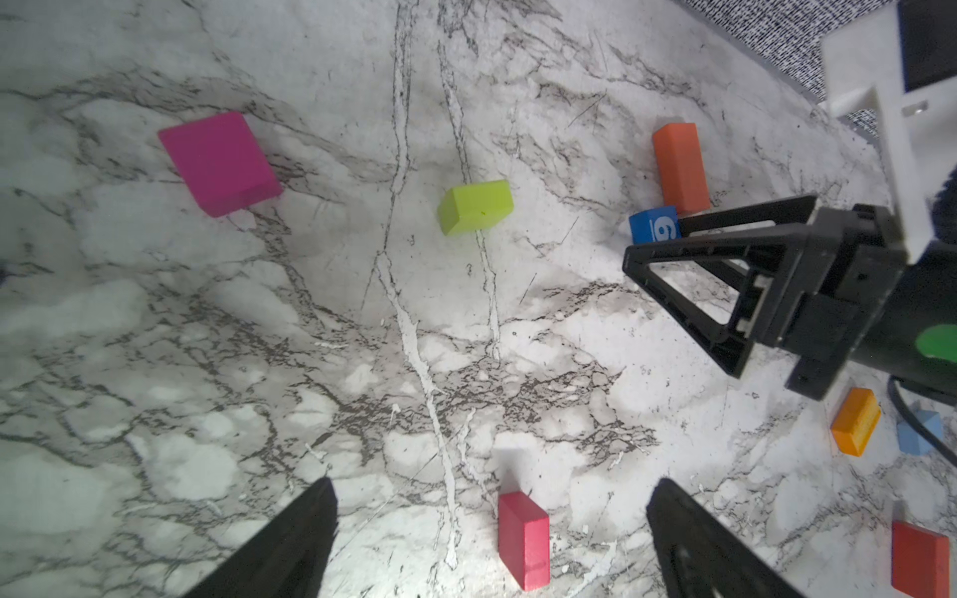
(1) Suppose a depth-based mist overlay is applied to the picture. Which of the magenta block at pixel (214,150) or the blue numbered block at pixel (653,223) would be hidden less by the mist?
Solution: The magenta block.
(2) With x counting up from the image's left edge, would assigning the blue numbered block at pixel (653,223)'s x to the magenta block at pixel (214,150) by mistake give an x that is too large or too small?
Solution: Too large.
(3) Leave the leftmost of the two items and take the other. Which one gets taken, the narrow crimson block at pixel (523,546) or the magenta block at pixel (214,150)?
Solution: The narrow crimson block.
(4) Would it be correct to say the magenta block at pixel (214,150) sits farther from the lens than the blue numbered block at pixel (653,223)?
Solution: No.
(5) Does the blue numbered block at pixel (653,223) come after or before the image centre in a right-to-left scan?
Solution: Before.
